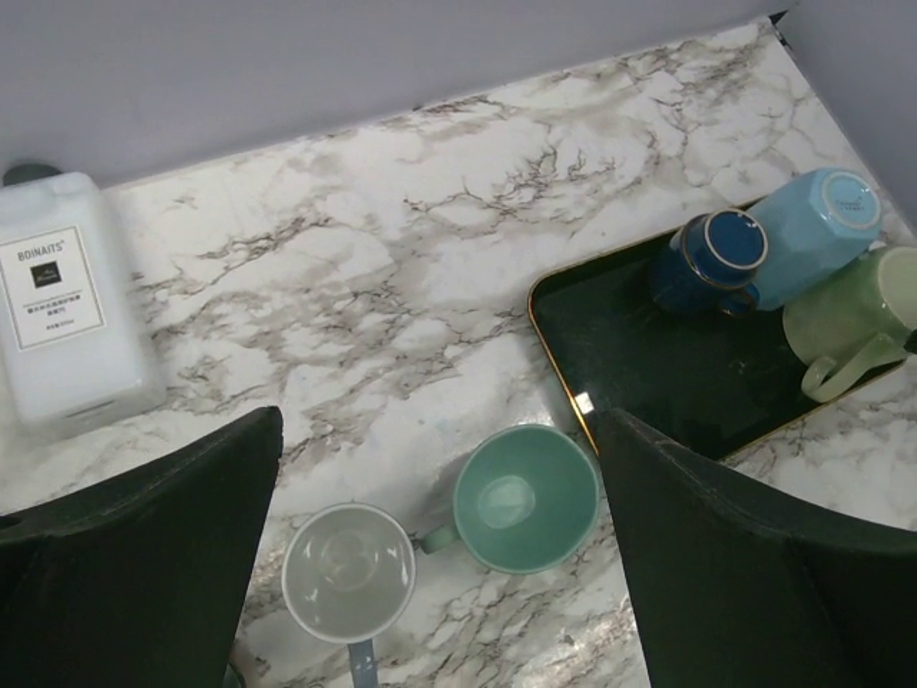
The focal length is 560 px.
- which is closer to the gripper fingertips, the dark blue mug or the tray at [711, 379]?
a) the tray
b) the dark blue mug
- b)
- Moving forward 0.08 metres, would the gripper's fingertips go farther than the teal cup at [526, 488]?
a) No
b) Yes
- a)
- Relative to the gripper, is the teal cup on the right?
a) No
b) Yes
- b)
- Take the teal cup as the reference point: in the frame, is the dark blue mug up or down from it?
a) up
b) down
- a)
